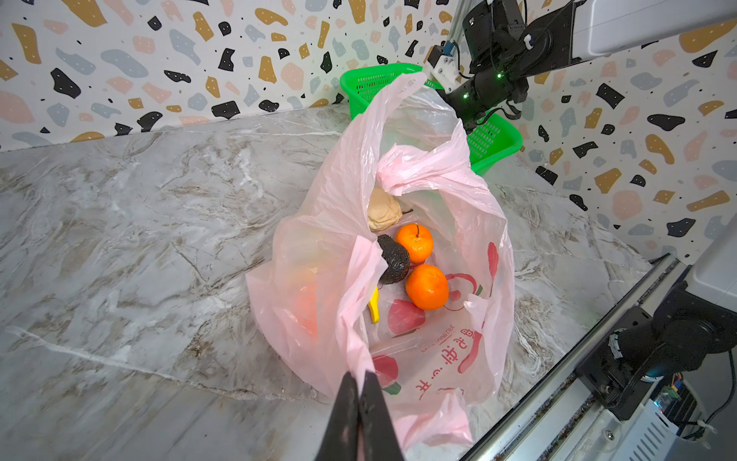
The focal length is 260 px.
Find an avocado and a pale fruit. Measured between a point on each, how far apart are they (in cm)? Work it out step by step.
Avocado: pixel (395, 259), depth ~ 37.4 cm
Pale fruit: pixel (382, 213), depth ~ 41.2 cm
Difference in the image plane ~ 6.8 cm
Depth difference = 41.2 - 37.4 = 3.8 cm
Distance = sqrt(difference in the image plane**2 + depth difference**2) = sqrt(6.8**2 + 3.8**2) = 7.8 cm
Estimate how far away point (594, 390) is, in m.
0.35
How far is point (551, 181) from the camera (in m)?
0.69
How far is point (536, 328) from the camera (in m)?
0.40
